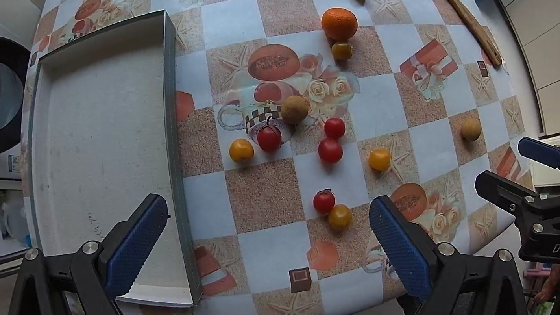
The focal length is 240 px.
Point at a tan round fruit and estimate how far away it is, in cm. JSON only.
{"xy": [294, 112], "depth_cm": 21.4}
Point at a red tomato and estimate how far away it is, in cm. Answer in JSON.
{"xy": [331, 151], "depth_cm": 20.9}
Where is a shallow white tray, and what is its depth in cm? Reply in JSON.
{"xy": [101, 151], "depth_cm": 21.9}
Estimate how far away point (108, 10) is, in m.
0.259
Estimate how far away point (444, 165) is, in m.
0.223
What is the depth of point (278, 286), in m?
0.197
